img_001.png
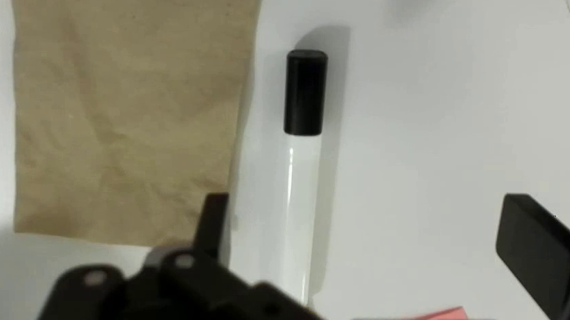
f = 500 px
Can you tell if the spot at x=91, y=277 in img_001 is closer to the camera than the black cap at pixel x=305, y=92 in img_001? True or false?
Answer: true
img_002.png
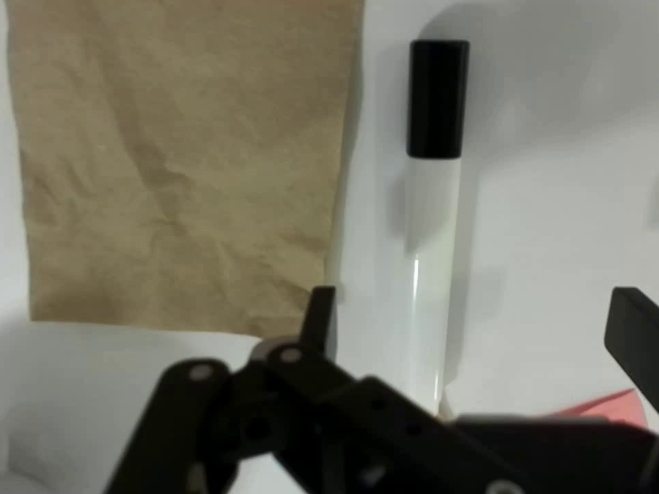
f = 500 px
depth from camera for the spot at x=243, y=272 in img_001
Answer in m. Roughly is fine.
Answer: 0.27 m
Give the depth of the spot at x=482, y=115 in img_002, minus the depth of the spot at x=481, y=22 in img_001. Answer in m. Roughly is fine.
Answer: -0.06 m
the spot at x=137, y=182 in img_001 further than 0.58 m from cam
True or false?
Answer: false
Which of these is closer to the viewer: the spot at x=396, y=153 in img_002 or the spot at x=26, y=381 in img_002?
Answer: the spot at x=396, y=153 in img_002
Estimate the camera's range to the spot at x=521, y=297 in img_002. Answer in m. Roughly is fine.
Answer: 0.19 m
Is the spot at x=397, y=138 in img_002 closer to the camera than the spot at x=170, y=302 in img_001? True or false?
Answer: false
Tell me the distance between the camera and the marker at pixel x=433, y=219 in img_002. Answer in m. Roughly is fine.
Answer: 0.17 m
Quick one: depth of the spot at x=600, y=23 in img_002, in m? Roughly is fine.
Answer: 0.15 m
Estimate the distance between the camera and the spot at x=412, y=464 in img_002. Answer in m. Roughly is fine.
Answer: 0.08 m
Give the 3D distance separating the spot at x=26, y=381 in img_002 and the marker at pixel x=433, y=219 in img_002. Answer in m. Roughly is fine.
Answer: 0.17 m
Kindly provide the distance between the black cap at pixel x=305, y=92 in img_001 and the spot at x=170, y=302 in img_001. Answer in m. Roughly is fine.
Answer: 0.12 m
